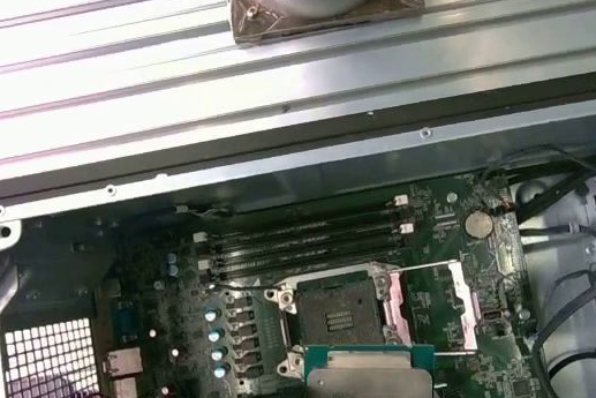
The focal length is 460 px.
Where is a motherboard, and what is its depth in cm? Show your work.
Location: (224, 297)
Edge pixels: (140, 358), (532, 306)
Span in pixels = √((532 − 140)² + (358 − 306)²) = 395 px
True span ≈ 28.3 cm
Distance from the camera = focal length × true span / span in pixels = 460 × 28.3 / 395 = 33.0 cm
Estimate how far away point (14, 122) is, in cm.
37.6
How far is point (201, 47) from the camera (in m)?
0.381
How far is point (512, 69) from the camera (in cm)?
37.4
